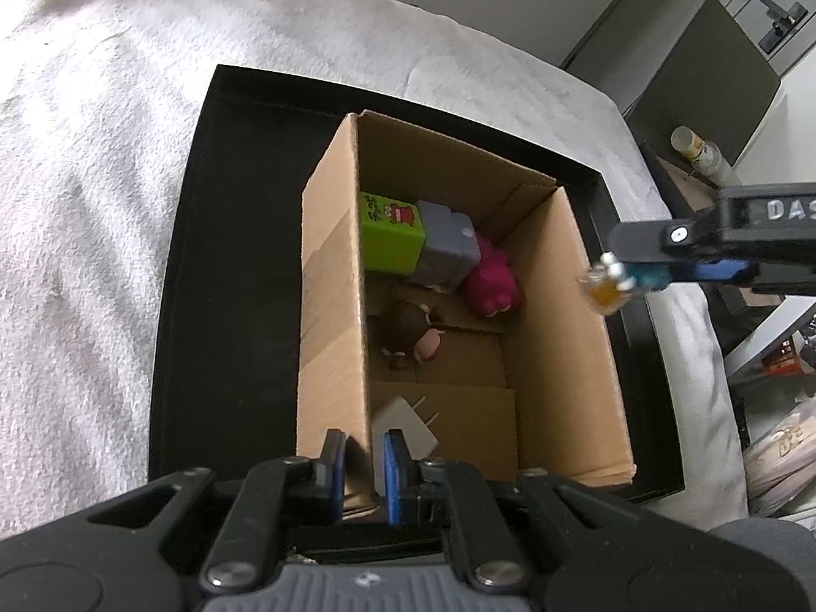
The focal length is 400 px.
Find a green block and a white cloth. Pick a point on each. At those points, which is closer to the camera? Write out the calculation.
Green block: pixel (394, 232), depth ≈ 22.5 cm
White cloth: pixel (77, 53), depth ≈ 26.3 cm
Compare the depths: 22.5 < 26.3
Answer: green block
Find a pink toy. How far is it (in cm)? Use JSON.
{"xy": [489, 288], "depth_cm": 25.4}
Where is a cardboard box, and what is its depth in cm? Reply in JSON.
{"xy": [499, 365], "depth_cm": 27.1}
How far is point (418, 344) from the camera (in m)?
0.238
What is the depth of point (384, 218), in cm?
22.6
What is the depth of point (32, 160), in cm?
21.3
